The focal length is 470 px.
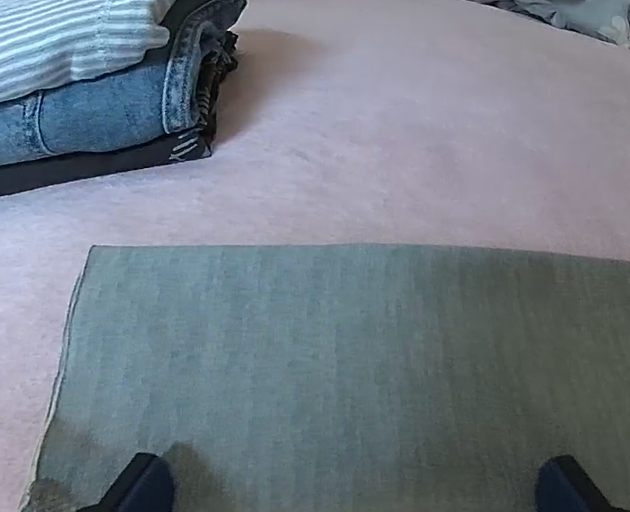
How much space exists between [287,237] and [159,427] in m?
0.083

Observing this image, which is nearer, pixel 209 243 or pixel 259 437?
pixel 259 437

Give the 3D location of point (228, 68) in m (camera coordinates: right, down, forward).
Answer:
(-0.064, -0.139, 0.318)

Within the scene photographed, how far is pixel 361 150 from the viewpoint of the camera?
0.217 m

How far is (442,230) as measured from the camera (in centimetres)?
17.0

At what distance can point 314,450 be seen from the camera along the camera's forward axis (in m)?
0.106

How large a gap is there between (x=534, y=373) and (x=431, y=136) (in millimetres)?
147

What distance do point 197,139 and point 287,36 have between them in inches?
9.22

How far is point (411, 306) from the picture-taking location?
139mm

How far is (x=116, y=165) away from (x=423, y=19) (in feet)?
1.388

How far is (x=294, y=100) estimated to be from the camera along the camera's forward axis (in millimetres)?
269

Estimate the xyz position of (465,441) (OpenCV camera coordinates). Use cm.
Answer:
(3.8, 4.6, 10.5)

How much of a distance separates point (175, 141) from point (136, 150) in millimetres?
21

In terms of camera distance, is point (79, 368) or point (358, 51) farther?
point (358, 51)

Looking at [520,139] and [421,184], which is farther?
[520,139]

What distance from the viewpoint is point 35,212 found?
20.1cm

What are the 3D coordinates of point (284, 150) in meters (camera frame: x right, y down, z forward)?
(-0.015, -0.051, 0.220)

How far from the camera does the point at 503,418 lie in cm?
10.9

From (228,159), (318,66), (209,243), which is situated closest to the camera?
(209,243)

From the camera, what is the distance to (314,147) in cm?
22.2

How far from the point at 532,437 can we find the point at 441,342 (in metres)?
0.038

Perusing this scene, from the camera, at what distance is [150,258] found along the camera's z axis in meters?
0.161

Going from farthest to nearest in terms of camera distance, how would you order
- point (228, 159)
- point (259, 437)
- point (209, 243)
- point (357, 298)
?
point (228, 159) → point (209, 243) → point (357, 298) → point (259, 437)
